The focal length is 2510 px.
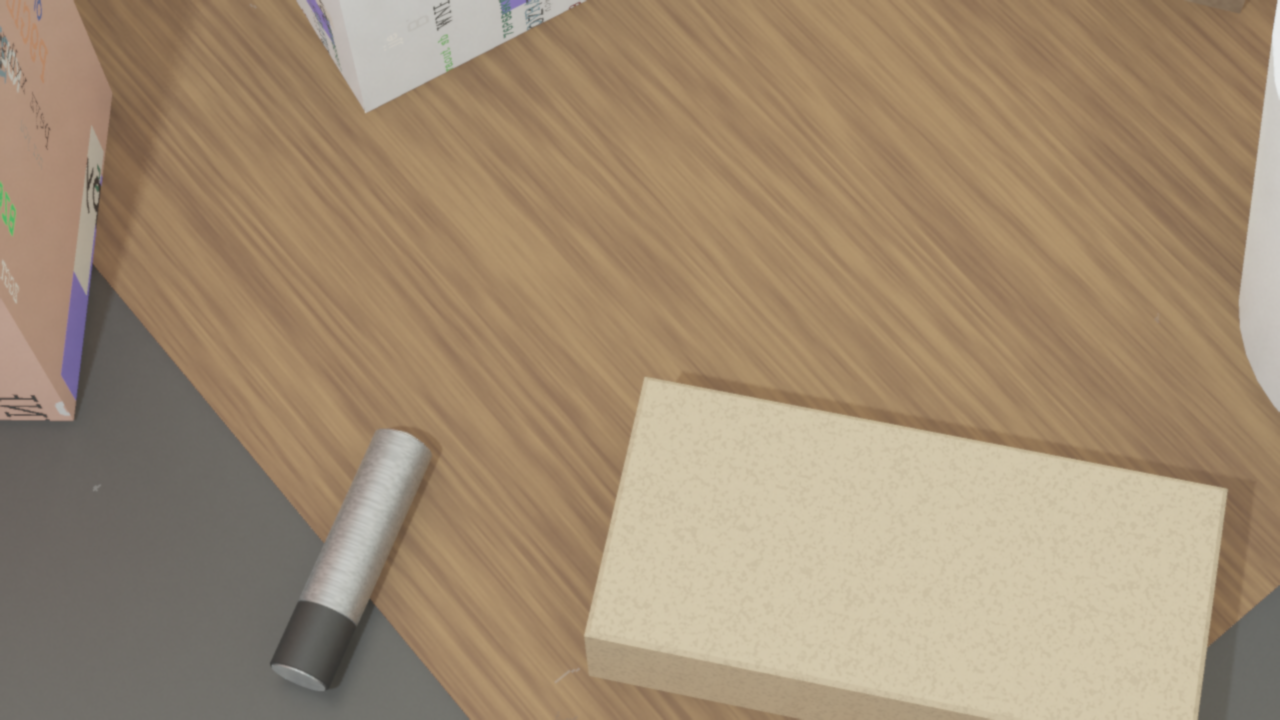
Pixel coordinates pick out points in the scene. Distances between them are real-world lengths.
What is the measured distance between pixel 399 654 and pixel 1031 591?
10.4 cm

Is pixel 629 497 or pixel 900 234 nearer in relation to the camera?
pixel 629 497

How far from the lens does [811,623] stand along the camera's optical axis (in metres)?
0.391

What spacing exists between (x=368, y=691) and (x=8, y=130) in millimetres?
107

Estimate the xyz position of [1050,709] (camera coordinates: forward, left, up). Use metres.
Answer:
(0.385, -0.063, -0.054)

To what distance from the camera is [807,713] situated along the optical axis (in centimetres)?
40.5

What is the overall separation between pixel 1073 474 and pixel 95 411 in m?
0.167

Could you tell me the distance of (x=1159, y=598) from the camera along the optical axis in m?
0.392

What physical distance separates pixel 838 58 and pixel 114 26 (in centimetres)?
13.3

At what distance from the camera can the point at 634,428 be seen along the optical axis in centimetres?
40.5

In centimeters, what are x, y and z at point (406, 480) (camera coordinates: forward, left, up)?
(41.8, 3.9, -2.0)

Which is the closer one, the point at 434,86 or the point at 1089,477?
the point at 1089,477

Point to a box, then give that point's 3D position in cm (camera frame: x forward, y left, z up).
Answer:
(896, 571), at (39.5, -4.0, -3.3)

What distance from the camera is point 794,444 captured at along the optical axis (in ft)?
1.323

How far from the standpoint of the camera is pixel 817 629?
1.283 feet

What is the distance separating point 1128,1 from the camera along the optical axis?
46.2 centimetres

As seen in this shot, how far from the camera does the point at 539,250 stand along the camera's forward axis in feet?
1.456

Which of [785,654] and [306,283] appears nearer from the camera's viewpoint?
[785,654]
